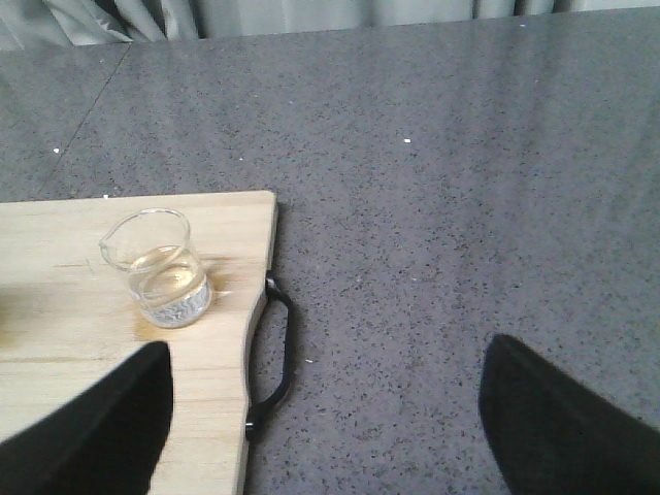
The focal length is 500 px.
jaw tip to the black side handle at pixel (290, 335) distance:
204 mm
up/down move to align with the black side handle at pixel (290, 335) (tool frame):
down 99 mm
